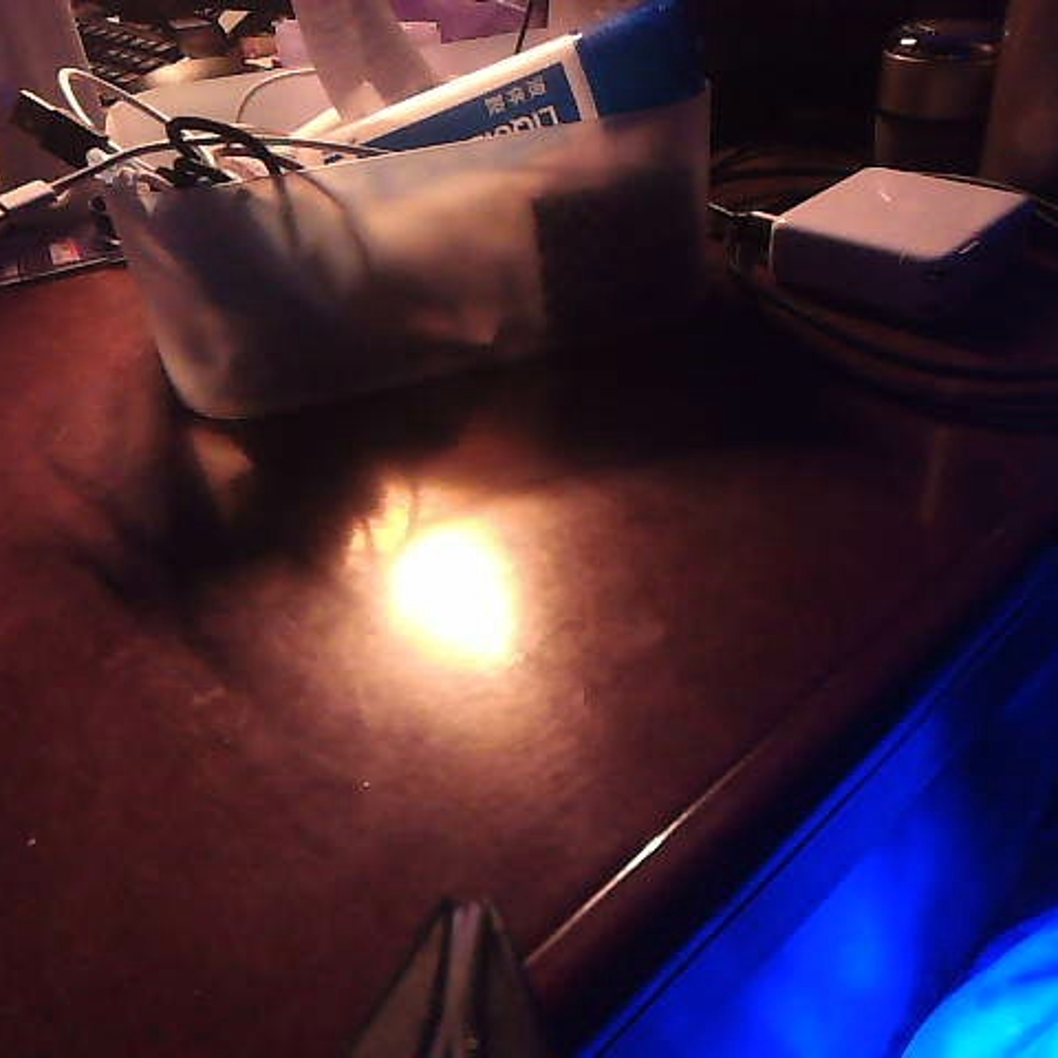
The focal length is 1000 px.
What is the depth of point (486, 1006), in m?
0.081
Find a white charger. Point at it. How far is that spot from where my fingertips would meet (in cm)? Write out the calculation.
Where the fingertips would meet: at (465, 916), depth ≈ 9.6 cm
White charger: at (891, 241), depth ≈ 38.9 cm
Forward = object depth − fingertip depth = 38.9 − 9.6 = 29.3 cm
Right of the fingertips ≈ 13.7 cm
Down from the fingertips ≈ -14.7 cm
Straight-line distance = √(forward² + right² + down²) = √(29.3² + 13.7² + (-14.7)²) = 35.5 cm
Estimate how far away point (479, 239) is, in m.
0.361
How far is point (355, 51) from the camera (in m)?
0.415
